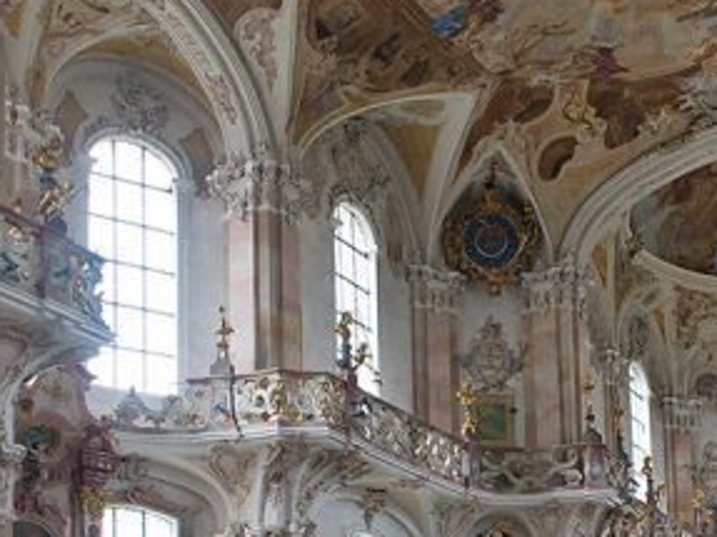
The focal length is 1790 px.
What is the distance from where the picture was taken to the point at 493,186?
30803 mm

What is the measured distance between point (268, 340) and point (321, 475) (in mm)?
1956

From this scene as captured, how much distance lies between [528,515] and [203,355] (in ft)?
24.1

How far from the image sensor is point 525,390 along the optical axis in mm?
30548

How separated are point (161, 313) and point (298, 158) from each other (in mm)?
2967

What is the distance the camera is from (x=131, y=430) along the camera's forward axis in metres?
22.9

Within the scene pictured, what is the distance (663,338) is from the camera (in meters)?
38.7

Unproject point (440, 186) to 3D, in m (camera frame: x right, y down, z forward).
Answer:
(1.35, -1.34, 29.30)

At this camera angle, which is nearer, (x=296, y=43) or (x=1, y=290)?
(x=1, y=290)

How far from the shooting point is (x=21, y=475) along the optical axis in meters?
20.5

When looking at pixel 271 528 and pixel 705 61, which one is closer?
pixel 271 528

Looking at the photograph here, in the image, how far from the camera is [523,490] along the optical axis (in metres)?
29.2

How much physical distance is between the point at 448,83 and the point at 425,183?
7.58 feet

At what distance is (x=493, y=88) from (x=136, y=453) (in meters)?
8.96

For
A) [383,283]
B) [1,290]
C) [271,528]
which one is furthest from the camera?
[383,283]

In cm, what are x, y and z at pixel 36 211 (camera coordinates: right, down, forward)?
(-344, -60, 1970)

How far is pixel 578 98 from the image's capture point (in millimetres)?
29593

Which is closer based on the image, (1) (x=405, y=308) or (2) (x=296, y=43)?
(2) (x=296, y=43)

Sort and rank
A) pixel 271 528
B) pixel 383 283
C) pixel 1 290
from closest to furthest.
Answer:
1. pixel 1 290
2. pixel 271 528
3. pixel 383 283

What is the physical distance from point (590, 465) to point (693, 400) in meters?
10.5

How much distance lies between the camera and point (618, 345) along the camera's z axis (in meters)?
35.3

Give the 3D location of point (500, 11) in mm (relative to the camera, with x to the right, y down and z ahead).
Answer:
(2106, -3789, 26582)

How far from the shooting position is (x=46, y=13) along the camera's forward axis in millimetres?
22679
